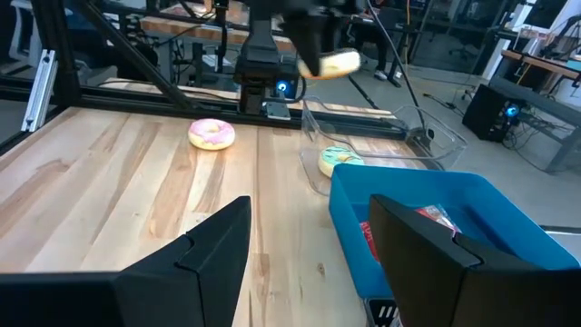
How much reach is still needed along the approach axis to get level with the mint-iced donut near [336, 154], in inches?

approx. 15.6 in

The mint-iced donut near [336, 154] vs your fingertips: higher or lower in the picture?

higher

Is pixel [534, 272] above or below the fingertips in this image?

below

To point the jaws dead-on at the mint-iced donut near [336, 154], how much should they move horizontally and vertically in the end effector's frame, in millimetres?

right by 71 mm, down by 116 mm

